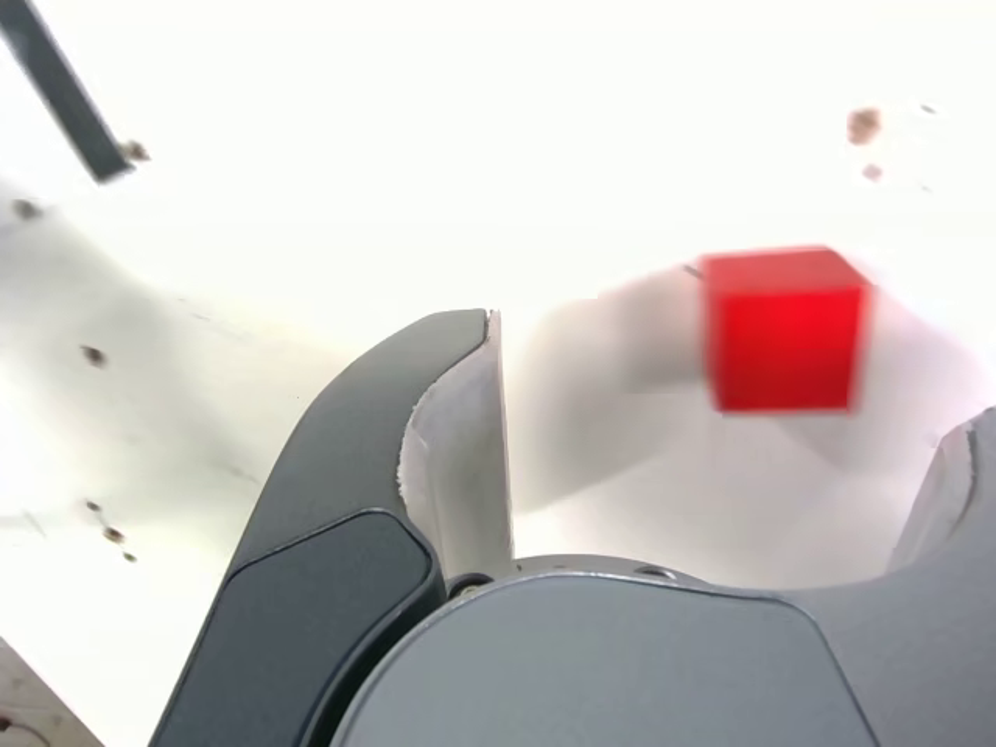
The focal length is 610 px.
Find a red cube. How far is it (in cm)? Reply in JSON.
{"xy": [783, 310], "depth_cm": 17.1}
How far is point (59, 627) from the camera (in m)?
0.394
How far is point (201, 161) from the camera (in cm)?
22.7
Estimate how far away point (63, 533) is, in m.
0.348
